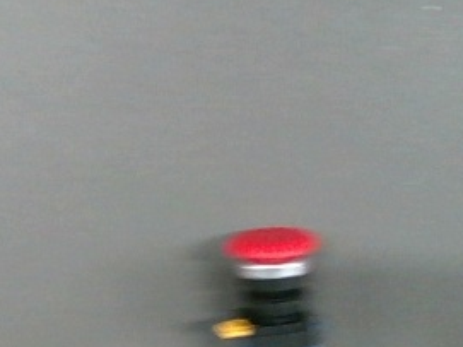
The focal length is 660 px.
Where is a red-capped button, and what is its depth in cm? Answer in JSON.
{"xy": [265, 245], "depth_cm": 28.6}
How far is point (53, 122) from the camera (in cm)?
30.0
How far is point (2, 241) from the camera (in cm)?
30.6
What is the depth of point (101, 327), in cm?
31.4
